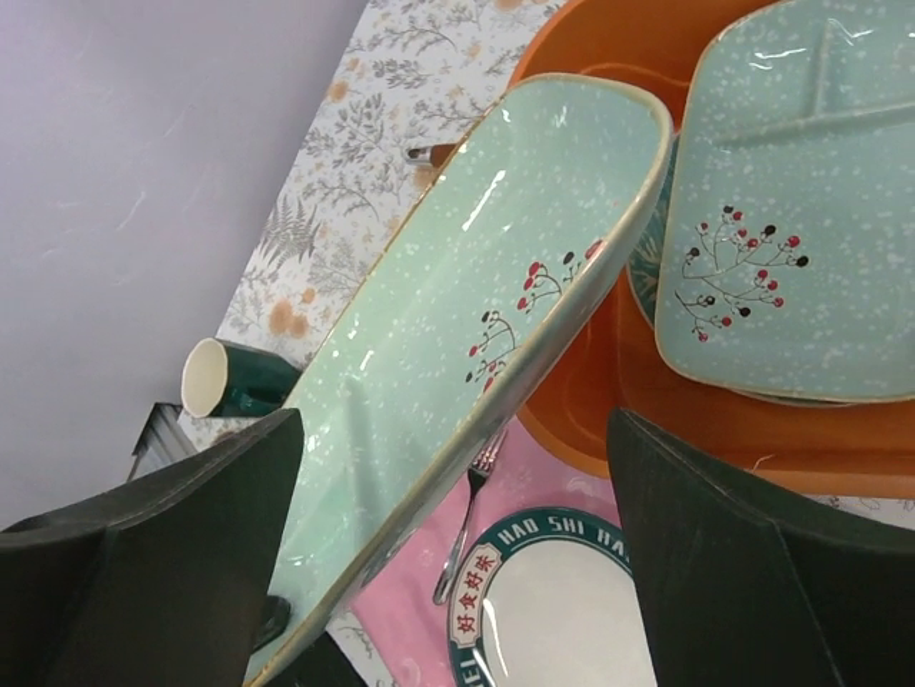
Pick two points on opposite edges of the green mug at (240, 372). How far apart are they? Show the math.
Actual size ≈ 7.4 cm
Endpoints: (240, 345), (240, 417)
Size in the image = 417 - 345 = 72 px
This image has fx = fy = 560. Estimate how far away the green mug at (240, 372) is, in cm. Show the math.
Distance = focal length × actual size / size in the image = 560 × 7.4 / 72 = 57.6 cm
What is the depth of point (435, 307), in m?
0.21
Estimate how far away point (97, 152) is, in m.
0.63
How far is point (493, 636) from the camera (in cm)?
45.1
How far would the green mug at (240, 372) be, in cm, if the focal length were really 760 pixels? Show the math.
Distance = focal length × actual size / size in the image = 760 × 7.4 / 72 = 78.1 cm
